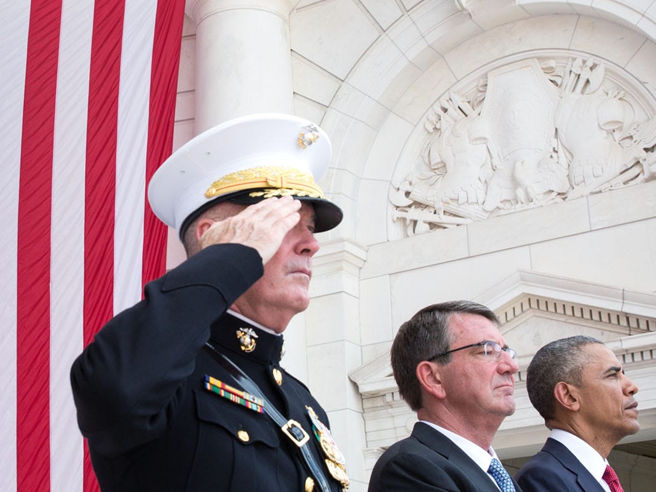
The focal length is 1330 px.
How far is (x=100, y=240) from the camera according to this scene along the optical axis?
8.65m

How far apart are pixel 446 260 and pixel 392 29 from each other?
1.70 m

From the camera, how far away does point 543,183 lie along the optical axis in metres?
8.38

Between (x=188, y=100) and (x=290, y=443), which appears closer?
(x=290, y=443)

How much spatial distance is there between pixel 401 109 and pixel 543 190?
4.17 feet

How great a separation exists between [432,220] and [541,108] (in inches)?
38.7

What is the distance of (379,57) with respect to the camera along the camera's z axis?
9.12 m

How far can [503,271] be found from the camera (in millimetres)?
8264

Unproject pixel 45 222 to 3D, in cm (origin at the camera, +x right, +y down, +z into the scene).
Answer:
(-188, -16, 874)

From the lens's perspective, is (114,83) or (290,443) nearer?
(290,443)

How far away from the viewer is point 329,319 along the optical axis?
866 centimetres

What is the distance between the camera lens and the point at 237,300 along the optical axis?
8.30ft

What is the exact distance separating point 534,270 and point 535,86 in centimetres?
129

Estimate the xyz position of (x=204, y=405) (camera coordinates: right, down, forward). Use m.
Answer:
(-0.22, 0.28, 2.37)

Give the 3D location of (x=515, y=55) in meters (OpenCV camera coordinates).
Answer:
(1.20, -1.23, 8.80)

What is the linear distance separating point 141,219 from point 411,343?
5.57m

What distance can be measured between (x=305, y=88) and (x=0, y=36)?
2181 mm

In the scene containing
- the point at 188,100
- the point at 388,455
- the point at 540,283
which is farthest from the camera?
the point at 188,100

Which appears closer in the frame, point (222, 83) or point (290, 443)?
point (290, 443)

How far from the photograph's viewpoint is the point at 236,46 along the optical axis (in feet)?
29.8

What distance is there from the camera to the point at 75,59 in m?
9.08

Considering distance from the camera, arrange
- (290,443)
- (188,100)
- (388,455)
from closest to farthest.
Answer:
(290,443) → (388,455) → (188,100)

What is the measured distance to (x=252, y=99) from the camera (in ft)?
29.2
